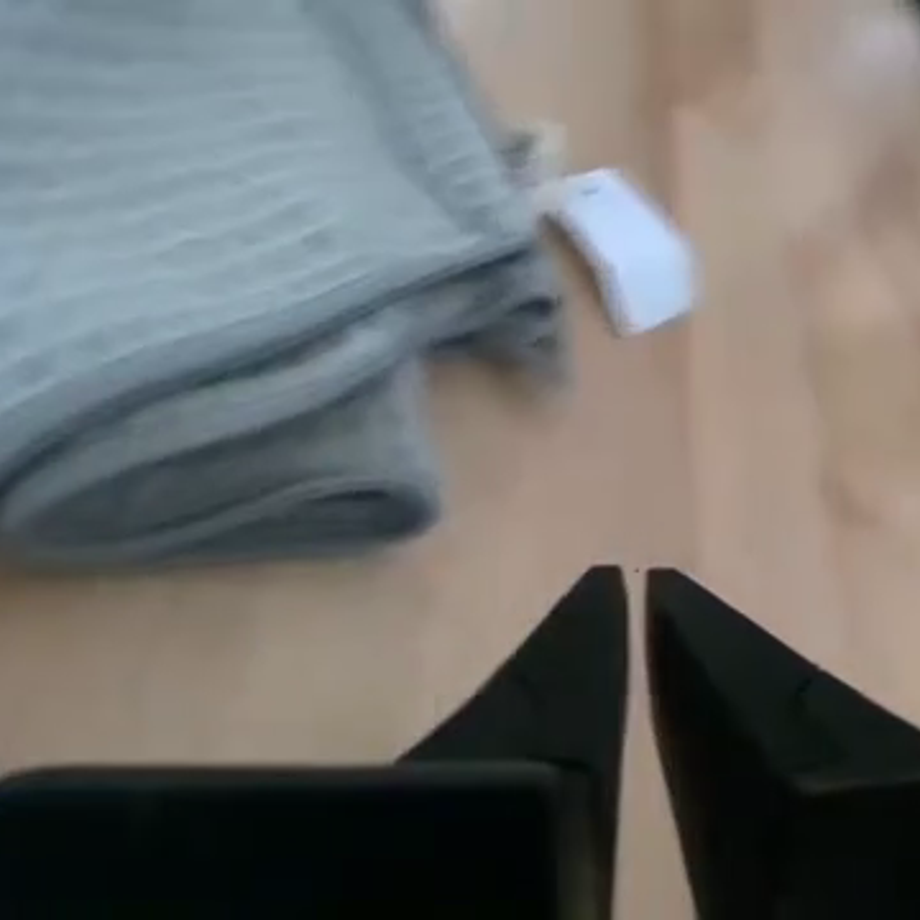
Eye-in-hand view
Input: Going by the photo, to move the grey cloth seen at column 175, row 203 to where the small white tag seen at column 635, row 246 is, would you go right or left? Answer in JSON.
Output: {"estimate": "right"}
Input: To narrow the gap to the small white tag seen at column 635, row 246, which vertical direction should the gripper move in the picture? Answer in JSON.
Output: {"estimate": "up"}
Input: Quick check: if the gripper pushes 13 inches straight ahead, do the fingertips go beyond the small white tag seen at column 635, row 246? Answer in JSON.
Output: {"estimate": true}
